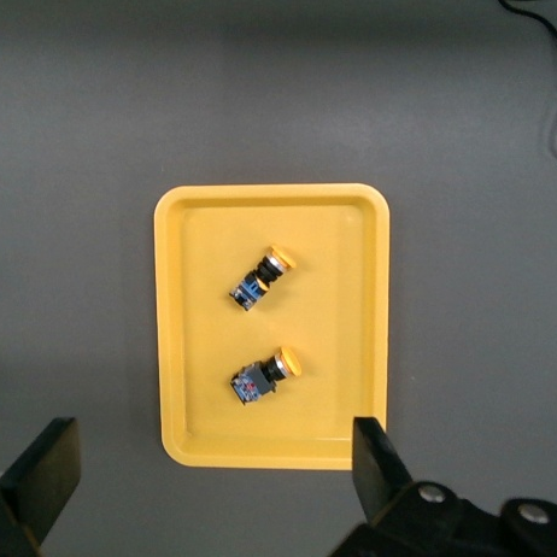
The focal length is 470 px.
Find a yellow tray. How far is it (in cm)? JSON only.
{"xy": [323, 310], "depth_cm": 56.0}
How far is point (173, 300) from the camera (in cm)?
55.2
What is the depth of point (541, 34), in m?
0.51
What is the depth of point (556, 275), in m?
0.54
